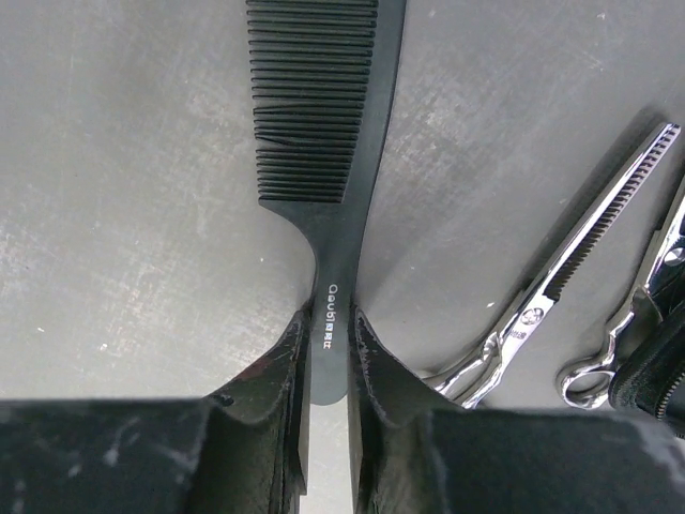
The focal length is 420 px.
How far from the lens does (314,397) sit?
0.176 m

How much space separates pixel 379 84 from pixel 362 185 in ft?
0.092

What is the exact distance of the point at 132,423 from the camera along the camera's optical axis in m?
0.032

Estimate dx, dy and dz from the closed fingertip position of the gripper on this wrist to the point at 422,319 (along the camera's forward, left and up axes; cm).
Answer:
(0.5, -3.3, -0.1)

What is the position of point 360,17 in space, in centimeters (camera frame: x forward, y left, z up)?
(9.8, -0.4, 5.7)

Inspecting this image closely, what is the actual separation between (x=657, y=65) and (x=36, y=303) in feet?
0.656

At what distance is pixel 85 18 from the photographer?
0.095 metres

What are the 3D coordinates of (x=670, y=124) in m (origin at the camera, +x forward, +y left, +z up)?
(0.109, -0.087, 0.036)

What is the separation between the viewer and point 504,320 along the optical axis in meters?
0.151

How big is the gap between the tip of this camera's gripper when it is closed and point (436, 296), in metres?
0.038

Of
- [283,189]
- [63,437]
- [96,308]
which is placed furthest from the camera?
[96,308]

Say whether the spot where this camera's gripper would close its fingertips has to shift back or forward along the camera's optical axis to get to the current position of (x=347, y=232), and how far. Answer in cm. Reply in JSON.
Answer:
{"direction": "back", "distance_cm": 1.9}

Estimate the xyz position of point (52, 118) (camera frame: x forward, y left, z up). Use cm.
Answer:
(10.7, 7.5, 3.7)

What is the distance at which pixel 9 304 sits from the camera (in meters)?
0.142

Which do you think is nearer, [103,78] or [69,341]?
[103,78]

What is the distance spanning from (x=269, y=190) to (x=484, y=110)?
0.063 metres

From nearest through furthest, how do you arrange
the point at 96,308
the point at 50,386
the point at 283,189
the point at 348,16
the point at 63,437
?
the point at 63,437, the point at 348,16, the point at 283,189, the point at 96,308, the point at 50,386

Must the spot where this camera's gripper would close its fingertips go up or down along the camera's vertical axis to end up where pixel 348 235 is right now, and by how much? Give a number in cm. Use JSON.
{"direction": "up", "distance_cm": 2.8}

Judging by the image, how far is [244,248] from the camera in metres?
0.133

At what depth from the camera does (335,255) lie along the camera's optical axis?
13.4 cm

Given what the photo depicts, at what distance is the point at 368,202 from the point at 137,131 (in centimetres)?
6.6

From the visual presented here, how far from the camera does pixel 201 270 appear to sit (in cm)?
13.7

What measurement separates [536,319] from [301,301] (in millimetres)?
83

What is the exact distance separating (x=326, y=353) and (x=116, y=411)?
13.0cm

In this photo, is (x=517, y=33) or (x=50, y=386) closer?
(x=517, y=33)

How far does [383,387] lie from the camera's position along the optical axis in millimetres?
82

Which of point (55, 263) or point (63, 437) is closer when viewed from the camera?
point (63, 437)
